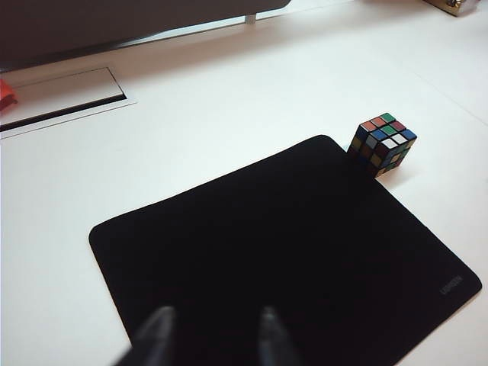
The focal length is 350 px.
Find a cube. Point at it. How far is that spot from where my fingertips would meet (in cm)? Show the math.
Where the fingertips would meet: pixel (216, 322), depth: about 9.5 cm
Cube: pixel (382, 141), depth: about 45.5 cm
Forward = object depth - fingertip depth = 45.5 - 9.5 = 36.0 cm
Right of the fingertips: about 18.2 cm
Down from the fingertips: about -9.4 cm
Straight-line distance = sqrt(forward^2 + right^2 + down^2) = sqrt(36.0^2 + 18.2^2 + (-9.4)^2) = 41.4 cm
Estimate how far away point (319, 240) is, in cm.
41.4
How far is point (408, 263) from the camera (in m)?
0.41
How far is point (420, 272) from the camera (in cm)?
40.1
